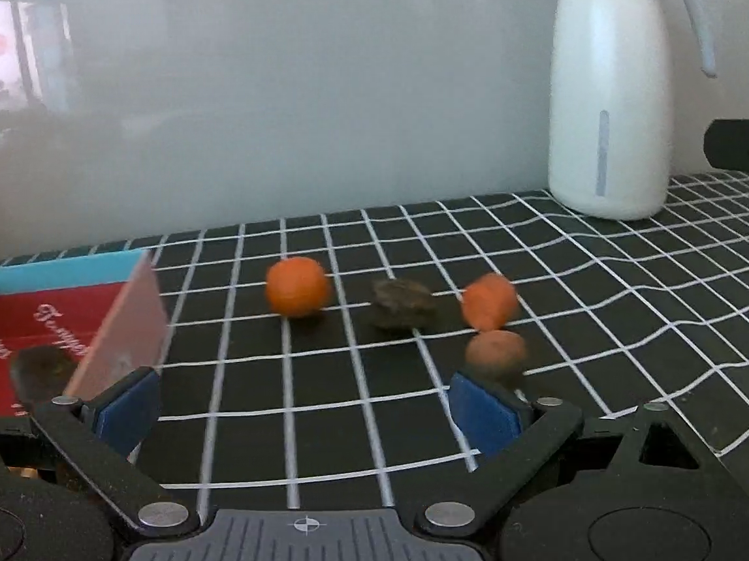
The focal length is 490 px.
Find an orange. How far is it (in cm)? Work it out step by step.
Location: (298, 284)
Edge pixels: (266, 295), (328, 279)
Size in the image = sqrt((328 - 266)^2 + (295 - 279)^2) = 64 px
Physical size ≈ 4.0 cm
Distance from the camera = focal length * physical size / size in the image = 490 * 4.0 / 64 = 30.6 cm
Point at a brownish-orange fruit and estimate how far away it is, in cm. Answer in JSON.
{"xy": [487, 304], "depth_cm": 26.5}
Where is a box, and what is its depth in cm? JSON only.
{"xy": [124, 313], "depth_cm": 23.7}
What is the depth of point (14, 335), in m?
0.312
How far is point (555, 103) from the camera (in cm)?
39.7
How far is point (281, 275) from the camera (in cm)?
30.0
